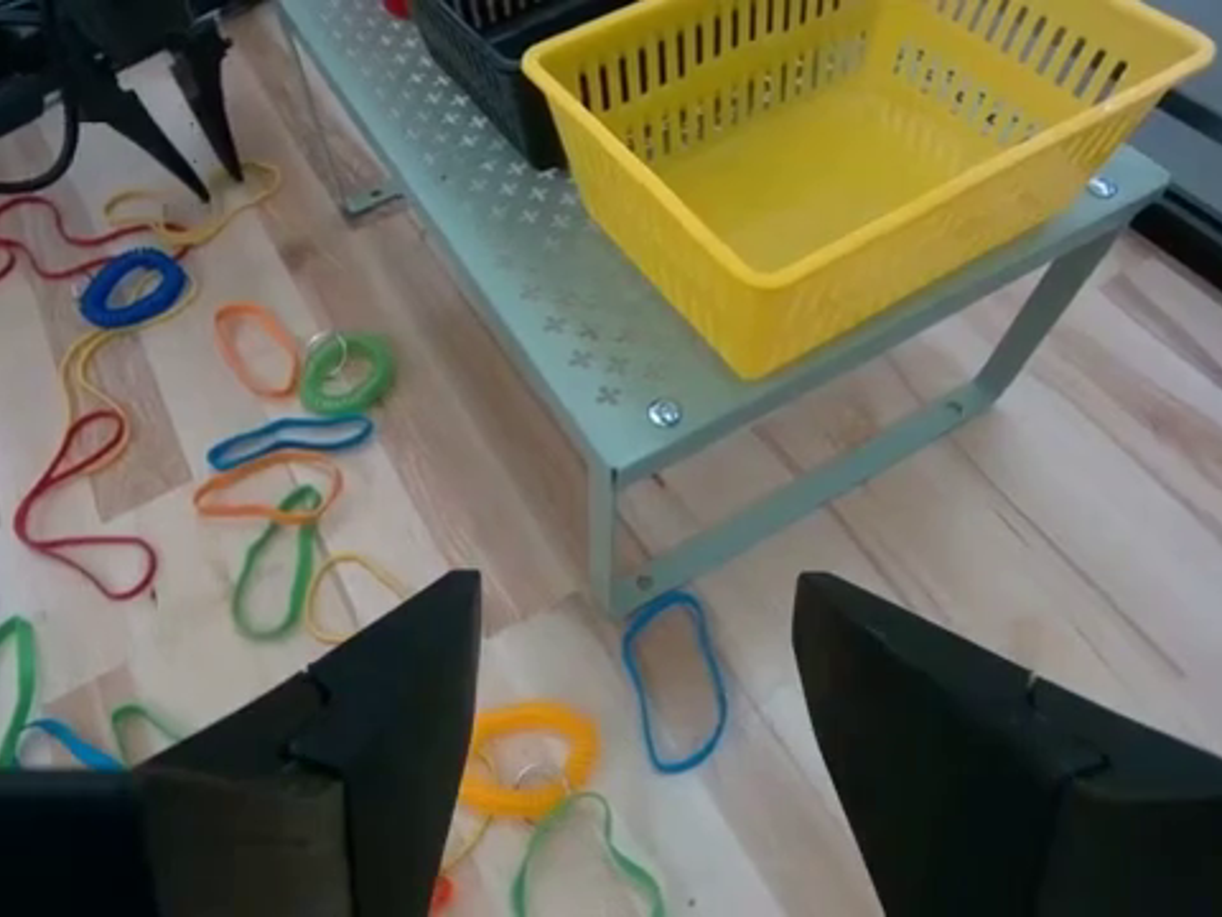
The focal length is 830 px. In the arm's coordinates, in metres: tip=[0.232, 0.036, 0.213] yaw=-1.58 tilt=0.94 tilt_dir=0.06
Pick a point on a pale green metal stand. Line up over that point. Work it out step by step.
Pale green metal stand: pixel (642, 393)
Spot straight below the gripper: (652, 856)
Error right in the picture ≈ 0.003 m
Error up in the picture ≈ 0.104 m
Picture right, in the arm's axes = (cos(yaw), sin(yaw)) = (cos(-1.58), sin(-1.58)) = (-0.009, -1.000)
Picture up, in the arm's axes = (-sin(yaw), cos(yaw)) = (1.000, -0.009)
Move = error right * picture right + error up * picture up = 0.003 * (-0.009, -1.000) + 0.104 * (1.000, -0.009) = (0.104, -0.004) m
Target = tip + move = (0.232, 0.036) + (0.104, -0.004) = (0.336, 0.032) m
Length of the move = sqrt(0.104^2 + (-0.004)^2) = 0.104 m
Already lined up (within 0.02 m)? 0.104 >= 0.02, so no
